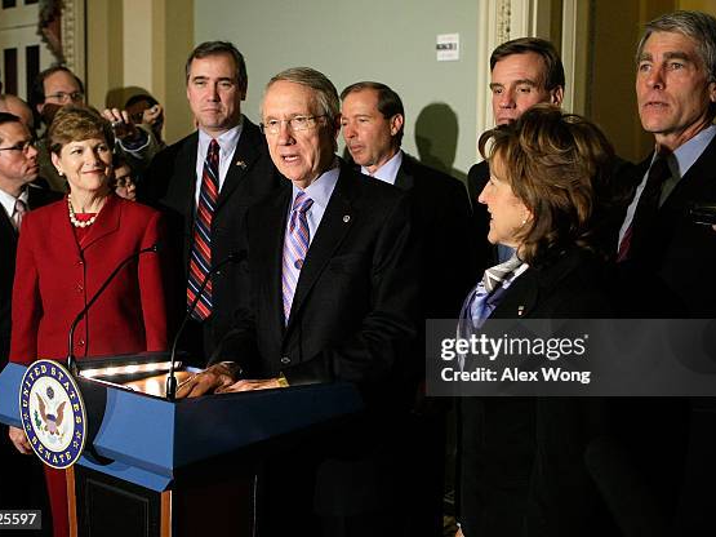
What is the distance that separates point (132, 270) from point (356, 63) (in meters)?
2.31

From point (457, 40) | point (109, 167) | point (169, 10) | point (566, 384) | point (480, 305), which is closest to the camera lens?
point (566, 384)

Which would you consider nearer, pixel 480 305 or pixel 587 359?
pixel 587 359

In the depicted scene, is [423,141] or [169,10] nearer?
[423,141]

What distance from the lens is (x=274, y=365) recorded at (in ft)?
6.91

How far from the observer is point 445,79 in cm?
435

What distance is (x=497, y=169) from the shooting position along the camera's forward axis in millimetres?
1669

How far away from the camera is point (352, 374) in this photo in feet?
6.31

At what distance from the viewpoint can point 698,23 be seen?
84.2 inches

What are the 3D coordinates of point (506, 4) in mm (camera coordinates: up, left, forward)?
(1174, -660, 4034)

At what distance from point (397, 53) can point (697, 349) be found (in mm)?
2891

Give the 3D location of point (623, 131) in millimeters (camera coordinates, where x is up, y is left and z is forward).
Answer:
(776, -1501, 5119)

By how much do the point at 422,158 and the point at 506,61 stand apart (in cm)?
156

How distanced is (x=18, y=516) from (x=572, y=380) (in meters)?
2.56

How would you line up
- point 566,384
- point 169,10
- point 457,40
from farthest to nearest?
point 169,10
point 457,40
point 566,384

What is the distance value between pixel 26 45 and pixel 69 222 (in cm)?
385

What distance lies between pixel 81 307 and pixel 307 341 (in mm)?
942

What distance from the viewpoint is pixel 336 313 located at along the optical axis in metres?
2.03

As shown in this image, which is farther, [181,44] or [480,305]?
[181,44]

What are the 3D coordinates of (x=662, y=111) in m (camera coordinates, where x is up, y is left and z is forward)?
(0.37, -0.72, 2.15)

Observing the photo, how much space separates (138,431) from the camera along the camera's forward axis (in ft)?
5.21

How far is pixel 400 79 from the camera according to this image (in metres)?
4.52

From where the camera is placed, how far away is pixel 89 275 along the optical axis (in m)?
2.67
